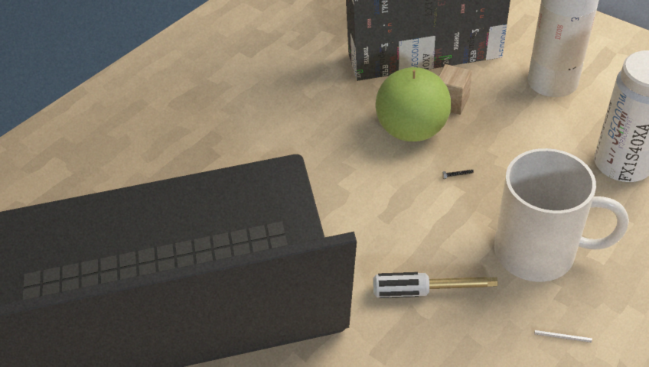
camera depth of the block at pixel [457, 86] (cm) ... 86.9
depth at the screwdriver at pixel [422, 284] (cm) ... 71.8
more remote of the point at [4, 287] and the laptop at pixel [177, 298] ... point at [4, 287]
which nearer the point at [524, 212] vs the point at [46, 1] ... point at [524, 212]
